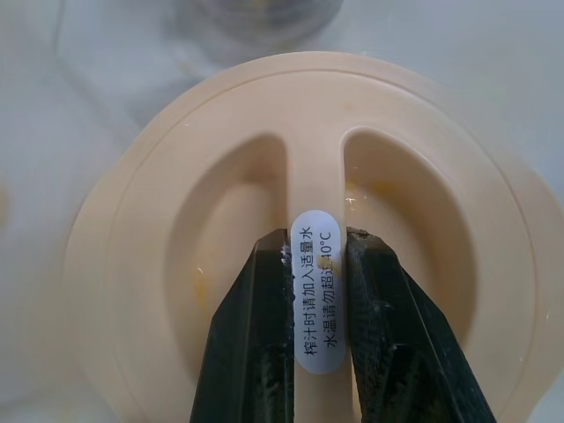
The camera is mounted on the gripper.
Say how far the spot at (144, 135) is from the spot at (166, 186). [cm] 1.9 cm
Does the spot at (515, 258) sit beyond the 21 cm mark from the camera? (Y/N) N
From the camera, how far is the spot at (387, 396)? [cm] 6.4 cm
